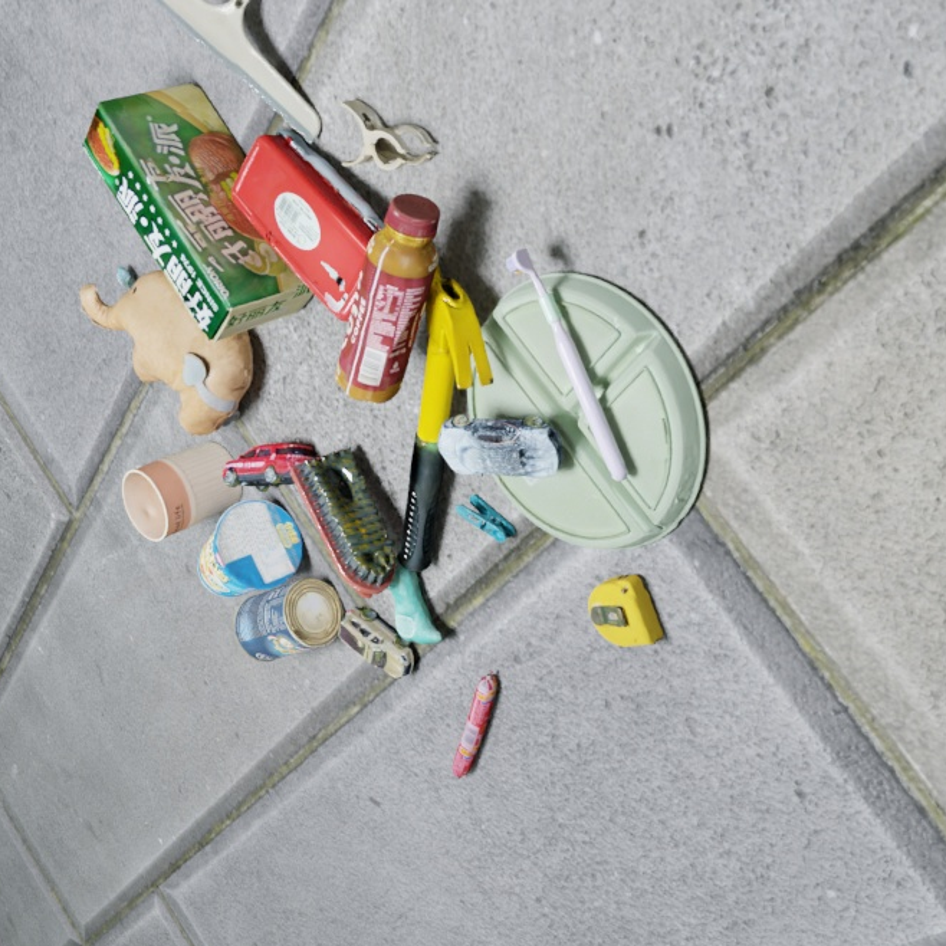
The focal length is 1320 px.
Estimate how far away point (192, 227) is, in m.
1.198
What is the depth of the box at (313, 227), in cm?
114.9
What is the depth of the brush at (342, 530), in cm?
126.8
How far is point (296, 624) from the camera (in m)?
1.374
